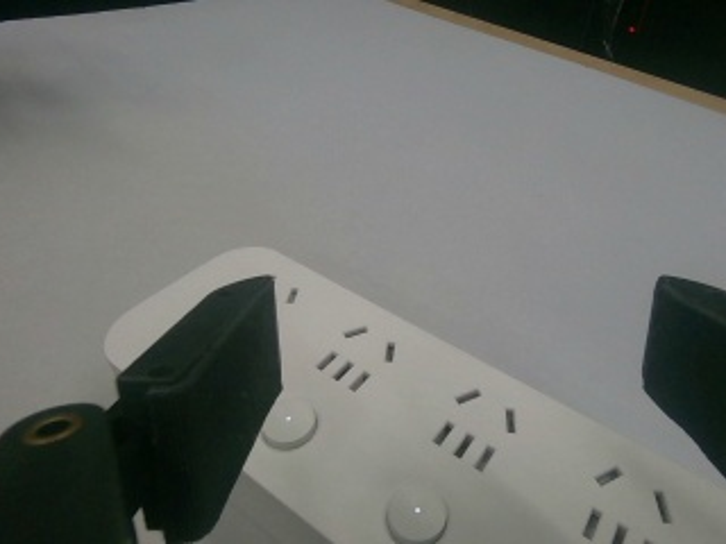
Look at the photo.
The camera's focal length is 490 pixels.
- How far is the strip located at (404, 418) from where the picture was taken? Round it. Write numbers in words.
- fourteen centimetres
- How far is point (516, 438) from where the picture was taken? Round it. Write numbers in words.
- thirteen centimetres
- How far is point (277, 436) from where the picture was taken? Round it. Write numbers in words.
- thirteen centimetres
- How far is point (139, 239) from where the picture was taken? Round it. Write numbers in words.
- twenty-five centimetres
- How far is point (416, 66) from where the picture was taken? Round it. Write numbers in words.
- forty-four centimetres
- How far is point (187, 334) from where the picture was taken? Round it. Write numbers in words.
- eight centimetres
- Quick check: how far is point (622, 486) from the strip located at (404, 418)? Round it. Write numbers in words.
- six centimetres
